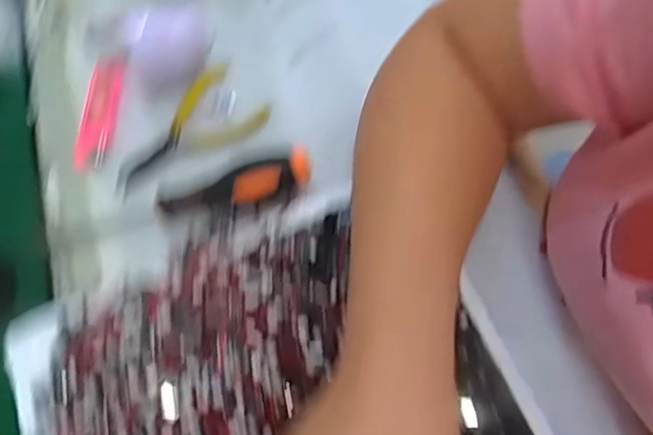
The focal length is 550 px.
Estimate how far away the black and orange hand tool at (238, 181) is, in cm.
36.1
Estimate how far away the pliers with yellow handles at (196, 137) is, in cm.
38.7
